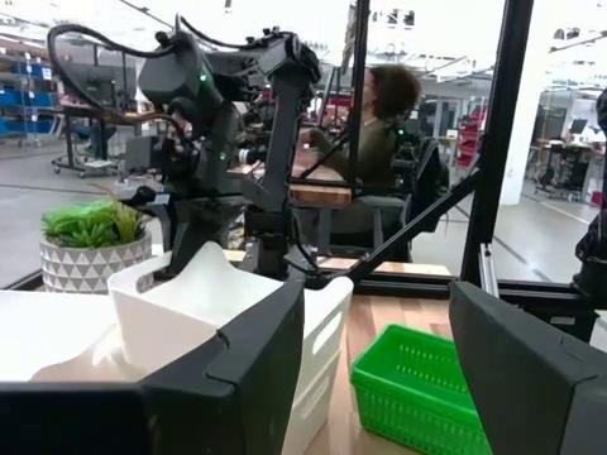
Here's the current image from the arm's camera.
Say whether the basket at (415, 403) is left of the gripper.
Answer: Nope
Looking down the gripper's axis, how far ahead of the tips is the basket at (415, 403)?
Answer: 0.203 metres
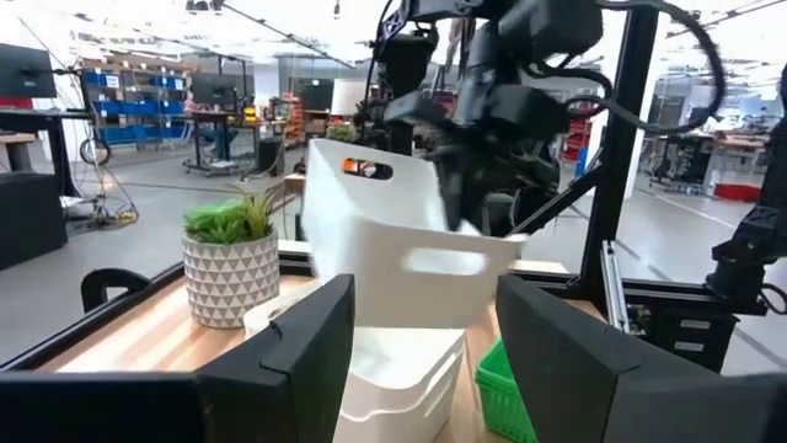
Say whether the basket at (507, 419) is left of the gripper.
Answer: Nope
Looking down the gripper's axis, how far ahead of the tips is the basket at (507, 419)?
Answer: 0.198 metres
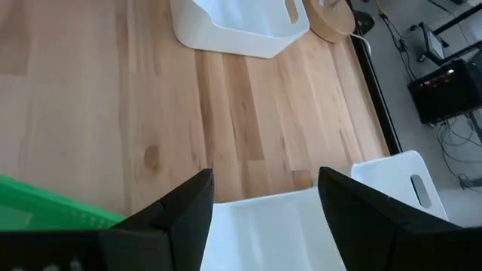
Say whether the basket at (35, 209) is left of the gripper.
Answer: Yep
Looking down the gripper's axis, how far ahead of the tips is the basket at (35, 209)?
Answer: 0.066 metres
